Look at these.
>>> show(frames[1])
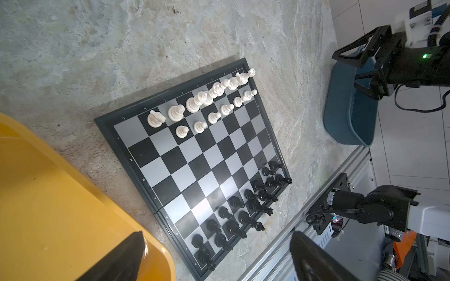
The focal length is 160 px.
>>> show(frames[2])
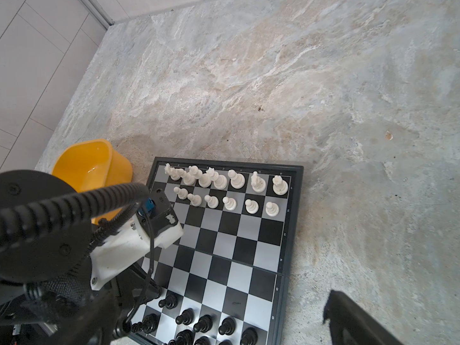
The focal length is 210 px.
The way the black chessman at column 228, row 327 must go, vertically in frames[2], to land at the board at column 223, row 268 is up.
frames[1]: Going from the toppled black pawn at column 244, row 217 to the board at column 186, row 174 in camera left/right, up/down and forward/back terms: 9.0 centimeters left, 7.3 centimeters up and 4.0 centimeters back.
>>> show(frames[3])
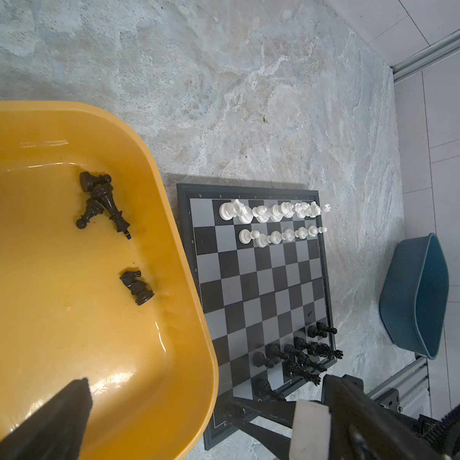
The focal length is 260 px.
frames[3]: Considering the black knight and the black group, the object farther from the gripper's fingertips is the black group.
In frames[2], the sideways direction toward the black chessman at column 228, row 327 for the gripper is right.
